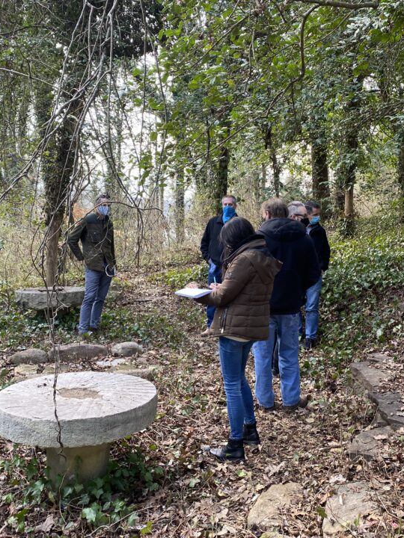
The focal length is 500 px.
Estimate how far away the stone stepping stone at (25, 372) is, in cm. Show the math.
Edge pixels: (13, 371), (37, 371)
True size: about 28.3 cm
Size in pixels = 37 - 13 = 24 px
Depth = focal length * true size / size in pixels = 500 * 28.3 / 24 = 589.6 cm
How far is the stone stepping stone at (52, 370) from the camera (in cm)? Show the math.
Edge pixels: (42, 370), (69, 368)
True size: about 31.6 cm
Size in pixels = sqrt((69 - 42)^2 + (370 - 368)^2) = 27 px
Depth = focal length * true size / size in pixels = 500 * 31.6 / 27 = 585.2 cm
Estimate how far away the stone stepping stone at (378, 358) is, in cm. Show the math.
Edge pixels: (367, 356), (391, 358)
True size: about 27.4 cm
Size in pixels = sqrt((391 - 367)^2 + (358 - 356)^2) = 24 px
Depth = focal length * true size / size in pixels = 500 * 27.4 / 24 = 570.8 cm
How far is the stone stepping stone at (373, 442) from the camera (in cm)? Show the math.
Edge pixels: (348, 446), (389, 439)
True size: about 31.7 cm
Size in pixels = sqrt((389 - 348)^2 + (446 - 439)^2) = 42 px
Depth = focal length * true size / size in pixels = 500 * 31.7 / 42 = 377.4 cm
